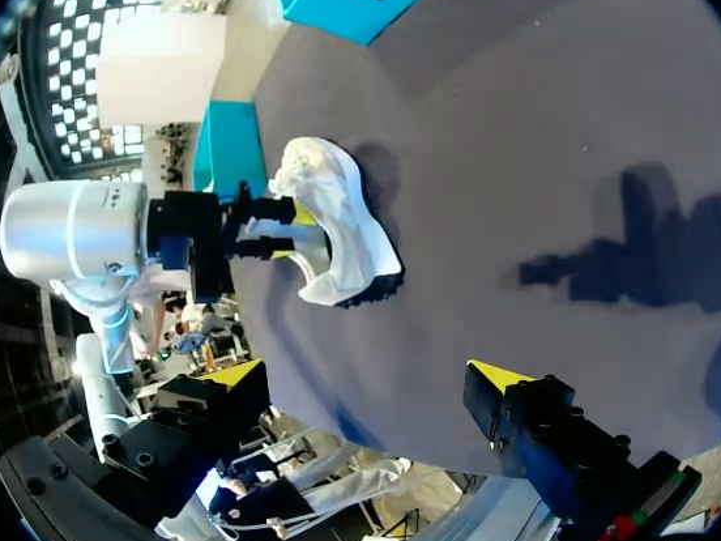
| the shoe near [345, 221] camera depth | 33.6 centimeters. |
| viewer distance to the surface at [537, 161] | 19.6 centimeters. |
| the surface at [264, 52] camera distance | 58.2 centimeters. |
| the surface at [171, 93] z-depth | 396.9 centimeters. |
